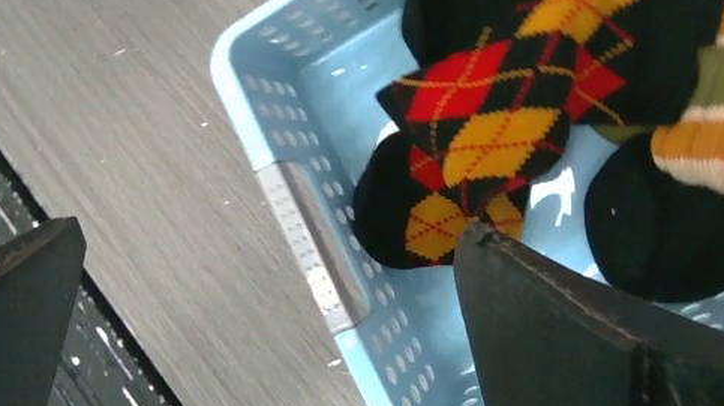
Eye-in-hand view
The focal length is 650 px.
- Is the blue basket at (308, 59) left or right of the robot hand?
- Right
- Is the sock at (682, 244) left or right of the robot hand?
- Right
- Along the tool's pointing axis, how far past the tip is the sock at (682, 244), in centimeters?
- 7.2 centimeters
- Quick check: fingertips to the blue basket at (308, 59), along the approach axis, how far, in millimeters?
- 189 millimeters
